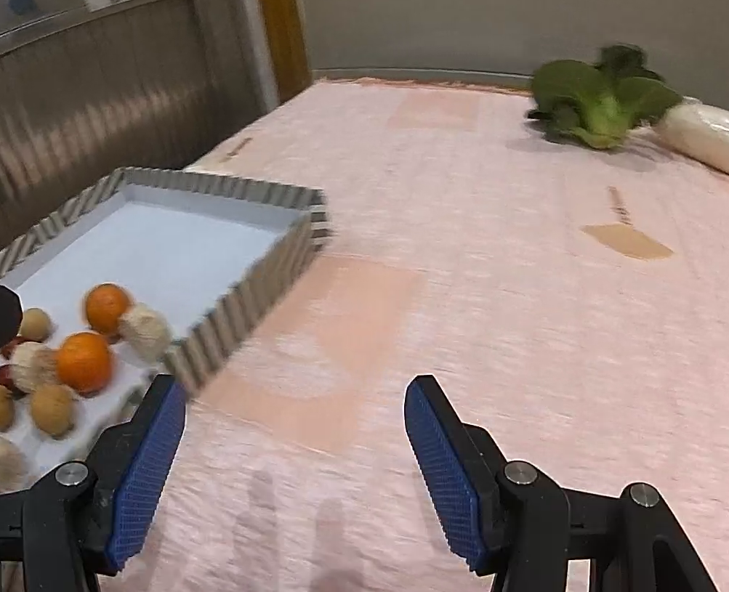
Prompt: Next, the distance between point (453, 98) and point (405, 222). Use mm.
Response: Approximately 317 mm.

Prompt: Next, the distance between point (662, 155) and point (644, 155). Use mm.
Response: Approximately 29 mm.

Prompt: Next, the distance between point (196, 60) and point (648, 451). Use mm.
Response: Approximately 713 mm.

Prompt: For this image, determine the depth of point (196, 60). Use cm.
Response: Approximately 58.3 cm.

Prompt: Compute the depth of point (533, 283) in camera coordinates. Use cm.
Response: Approximately 26.7 cm.

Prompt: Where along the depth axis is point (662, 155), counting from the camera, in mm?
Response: Approximately 401 mm.

